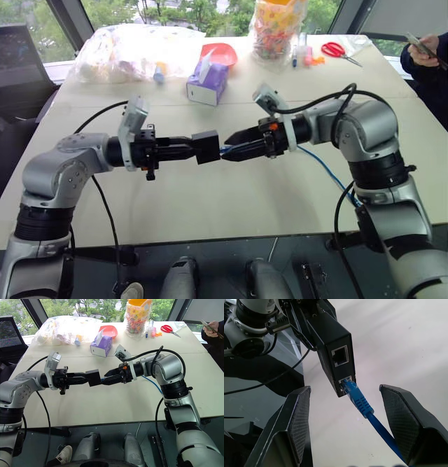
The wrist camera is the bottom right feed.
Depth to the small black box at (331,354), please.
9.5 centimetres.

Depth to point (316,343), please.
10.8 centimetres.

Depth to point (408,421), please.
6.6 centimetres.

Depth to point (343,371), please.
10.8 centimetres.

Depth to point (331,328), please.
10.1 centimetres.

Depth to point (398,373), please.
20.6 centimetres.

